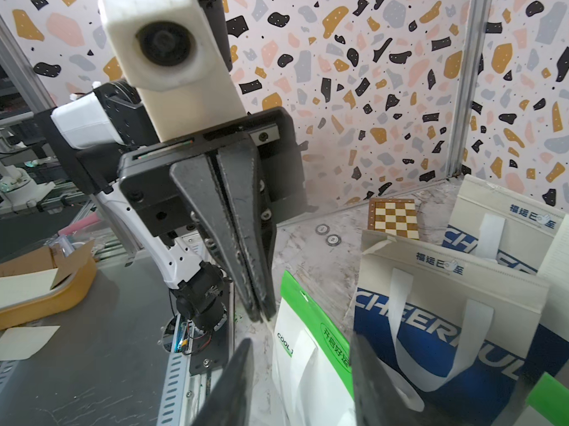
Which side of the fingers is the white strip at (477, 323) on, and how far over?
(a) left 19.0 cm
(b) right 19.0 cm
(b) right 19.0 cm
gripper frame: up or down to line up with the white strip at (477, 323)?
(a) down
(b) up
(a) down
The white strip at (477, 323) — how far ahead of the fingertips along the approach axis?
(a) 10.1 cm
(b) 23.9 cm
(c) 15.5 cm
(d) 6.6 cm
(c) 15.5 cm
